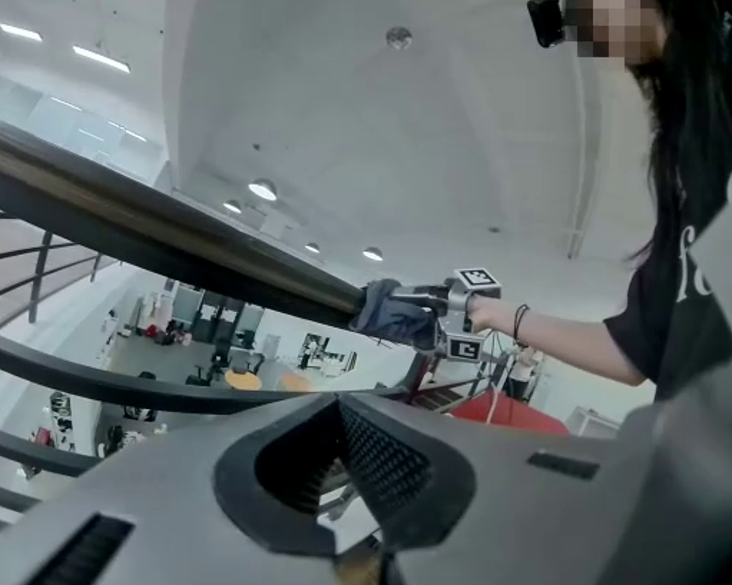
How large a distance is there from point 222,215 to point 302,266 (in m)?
8.60

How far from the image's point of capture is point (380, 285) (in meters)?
0.44

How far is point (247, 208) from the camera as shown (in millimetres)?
6253

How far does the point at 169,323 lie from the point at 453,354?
30.013ft

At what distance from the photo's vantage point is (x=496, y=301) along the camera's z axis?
362mm

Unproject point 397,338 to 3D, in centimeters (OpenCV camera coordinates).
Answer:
(6.2, 8.9, 41.8)

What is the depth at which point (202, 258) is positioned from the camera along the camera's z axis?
0.682 feet

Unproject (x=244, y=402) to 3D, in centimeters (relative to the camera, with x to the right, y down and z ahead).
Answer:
(-20.0, 19.0, 30.7)

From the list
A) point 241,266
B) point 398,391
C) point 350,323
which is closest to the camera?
point 241,266

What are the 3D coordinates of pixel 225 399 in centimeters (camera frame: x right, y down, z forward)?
(-21.9, 17.6, 28.1)

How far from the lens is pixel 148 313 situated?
525.5 centimetres

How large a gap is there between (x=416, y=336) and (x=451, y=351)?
2.92 inches

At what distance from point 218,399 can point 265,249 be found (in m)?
0.25

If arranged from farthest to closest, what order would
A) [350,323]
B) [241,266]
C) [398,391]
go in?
[398,391] → [350,323] → [241,266]

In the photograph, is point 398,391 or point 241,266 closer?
point 241,266

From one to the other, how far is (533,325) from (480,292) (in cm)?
10.7

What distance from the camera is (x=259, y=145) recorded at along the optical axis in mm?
3447

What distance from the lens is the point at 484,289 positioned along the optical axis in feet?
1.24

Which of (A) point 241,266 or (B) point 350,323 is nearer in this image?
(A) point 241,266

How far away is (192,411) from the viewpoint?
24.2 centimetres

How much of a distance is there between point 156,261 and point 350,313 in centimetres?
32.6

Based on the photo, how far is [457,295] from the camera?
37.3cm
